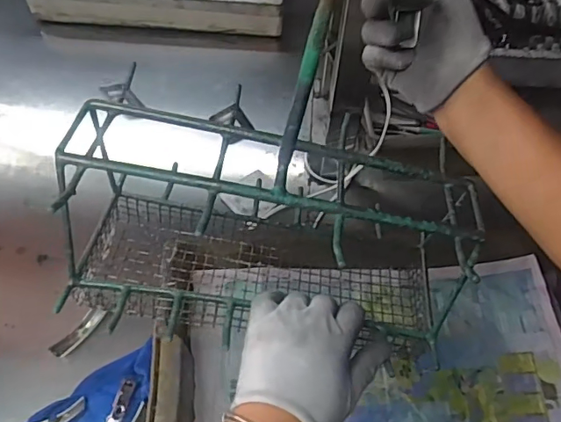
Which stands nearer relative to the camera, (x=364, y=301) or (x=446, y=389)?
(x=364, y=301)

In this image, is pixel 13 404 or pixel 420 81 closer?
pixel 420 81

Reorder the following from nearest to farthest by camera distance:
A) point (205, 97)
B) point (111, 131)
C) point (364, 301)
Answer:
point (364, 301) → point (111, 131) → point (205, 97)

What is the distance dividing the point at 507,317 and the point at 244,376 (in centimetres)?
49.0

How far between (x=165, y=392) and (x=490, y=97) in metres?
0.46

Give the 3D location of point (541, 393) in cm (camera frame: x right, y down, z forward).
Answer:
(35.4, 24.7, 67.4)

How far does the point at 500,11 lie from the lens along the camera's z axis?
1.02 metres

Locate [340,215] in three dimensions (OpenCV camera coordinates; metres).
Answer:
(0.043, 0.003, 0.352)

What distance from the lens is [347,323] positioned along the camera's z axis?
0.40m

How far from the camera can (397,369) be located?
2.282 ft

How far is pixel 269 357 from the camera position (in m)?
0.36

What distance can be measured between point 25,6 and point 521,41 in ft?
3.48

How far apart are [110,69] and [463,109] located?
849 millimetres

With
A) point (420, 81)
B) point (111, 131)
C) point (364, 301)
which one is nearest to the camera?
point (420, 81)

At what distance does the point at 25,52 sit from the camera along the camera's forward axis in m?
1.05

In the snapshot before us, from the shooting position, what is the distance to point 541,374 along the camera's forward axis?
678mm

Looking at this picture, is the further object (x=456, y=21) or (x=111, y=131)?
(x=111, y=131)

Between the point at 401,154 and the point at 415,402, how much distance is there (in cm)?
40.9

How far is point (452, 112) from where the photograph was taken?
0.36 meters

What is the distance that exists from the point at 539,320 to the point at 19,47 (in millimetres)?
1092

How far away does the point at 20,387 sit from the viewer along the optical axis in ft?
2.36

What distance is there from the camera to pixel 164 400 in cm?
57.0

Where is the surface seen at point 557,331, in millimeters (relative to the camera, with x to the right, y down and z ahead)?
(373, 161, 662)
